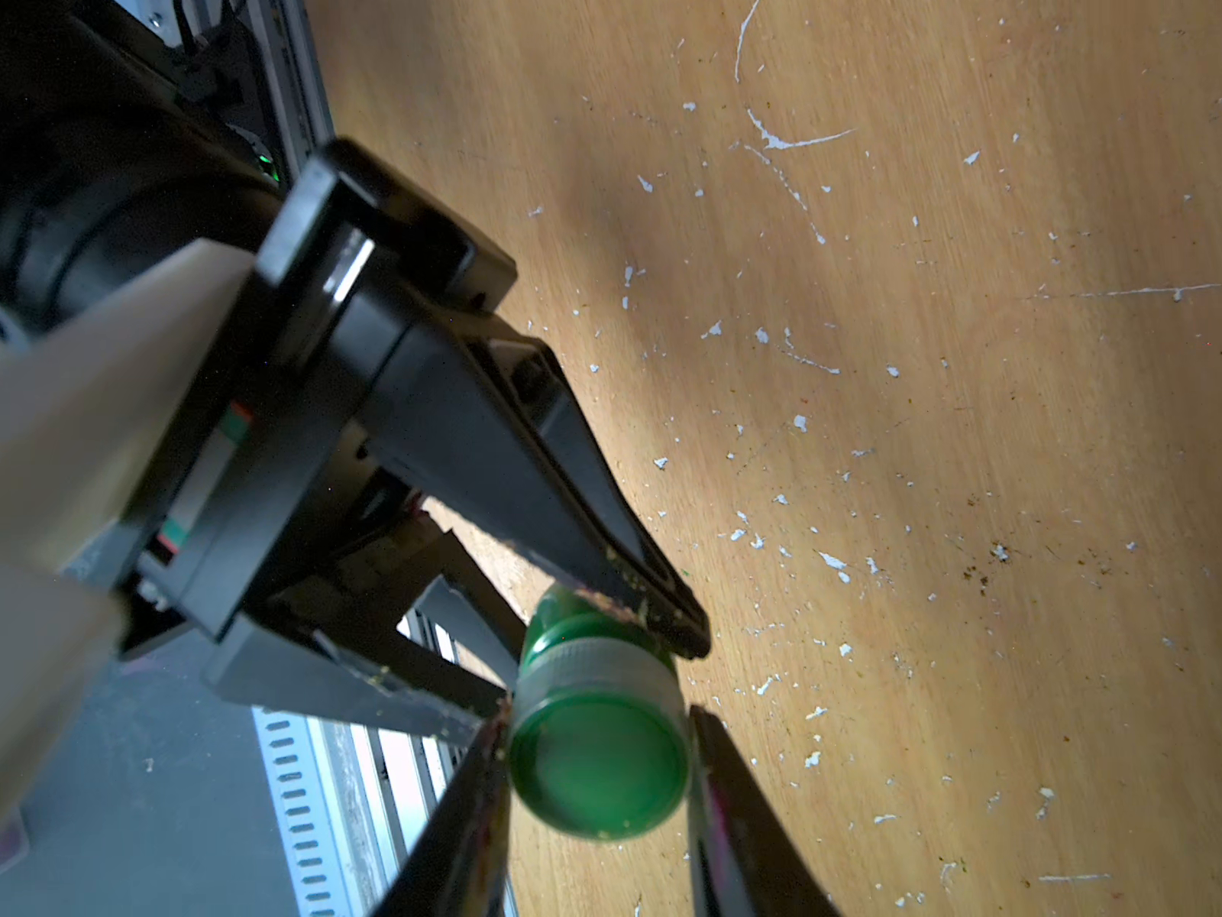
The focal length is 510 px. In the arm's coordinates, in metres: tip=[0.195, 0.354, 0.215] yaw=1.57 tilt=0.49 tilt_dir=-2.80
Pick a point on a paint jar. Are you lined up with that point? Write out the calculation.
Paint jar: at (600, 720)
Going straight down, the gripper lands at: (585, 747)
Error right in the picture ≈ 0.005 m
Error up in the picture ≈ 0.011 m
Picture right, in the arm's axes = (cos(yaw), sin(yaw)) = (cos(1.57), sin(1.57)) = (0.001, 1.000)
Picture up, in the arm's axes = (-sin(yaw), cos(yaw)) = (-1.000, 0.001)
Move = error right × picture right + error up × picture up = 0.005 × (0.001, 1.000) + 0.011 × (-1.000, 0.001) = (-0.011, 0.005) m
New position = tip + move = (0.195, 0.354) + (-0.011, 0.005) = (0.184, 0.359) m
Distance to move = √((-0.011)² + 0.005²) = 0.012 m
Lined up (within 0.02 m)? 0.012 < 0.02, so yes
